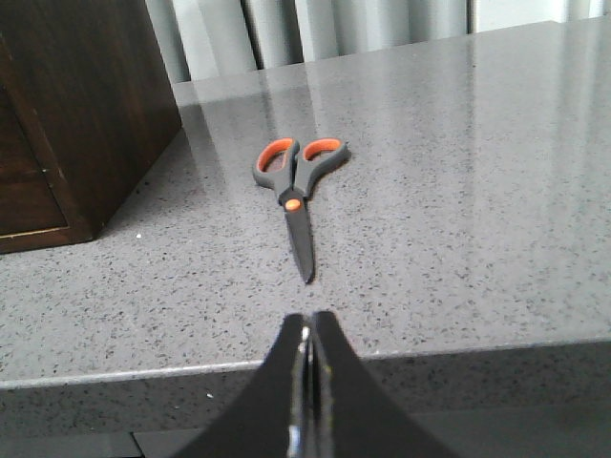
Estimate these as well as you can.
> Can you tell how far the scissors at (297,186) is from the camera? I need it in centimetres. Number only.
33.9
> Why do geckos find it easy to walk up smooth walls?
Their toe pads are covered in tiny hairs that cling to surfaces.
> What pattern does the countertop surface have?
Fine dark and light speckles
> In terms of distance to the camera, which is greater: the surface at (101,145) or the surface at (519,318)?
surface at (101,145)
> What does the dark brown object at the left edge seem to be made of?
Dark wood
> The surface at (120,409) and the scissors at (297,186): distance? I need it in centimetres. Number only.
18.2
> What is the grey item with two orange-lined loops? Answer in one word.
Scissors
